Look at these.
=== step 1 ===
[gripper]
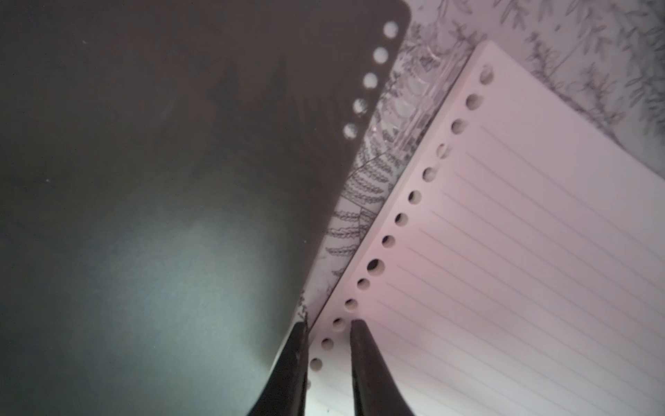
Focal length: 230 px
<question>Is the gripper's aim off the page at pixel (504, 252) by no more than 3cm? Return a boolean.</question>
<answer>False</answer>
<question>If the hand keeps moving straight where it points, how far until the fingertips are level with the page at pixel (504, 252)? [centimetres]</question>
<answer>Estimated 1.7cm.</answer>
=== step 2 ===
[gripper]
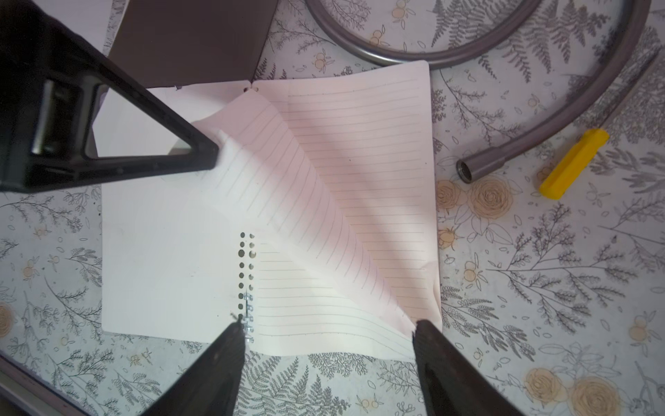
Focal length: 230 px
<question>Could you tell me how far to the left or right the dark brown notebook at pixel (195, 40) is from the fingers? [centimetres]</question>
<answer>Maybe 15.5cm left.</answer>
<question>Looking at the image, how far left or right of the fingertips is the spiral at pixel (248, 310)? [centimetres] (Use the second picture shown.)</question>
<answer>I'd say 8.5cm left.</answer>
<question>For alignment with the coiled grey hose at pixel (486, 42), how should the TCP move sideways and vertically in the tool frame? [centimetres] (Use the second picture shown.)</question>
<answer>Adjust 14.0cm right and 11.8cm up.</answer>
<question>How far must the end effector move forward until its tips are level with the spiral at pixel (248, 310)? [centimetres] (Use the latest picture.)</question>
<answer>10.8cm or so.</answer>
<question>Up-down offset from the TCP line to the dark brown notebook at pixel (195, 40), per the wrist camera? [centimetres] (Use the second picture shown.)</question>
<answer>Target offset 12.8cm up.</answer>
